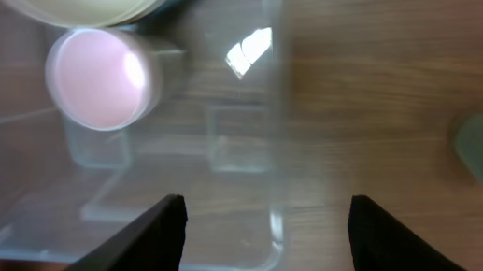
The separation between the fingertips and the container at (113, 68) measures nineteen centimetres.
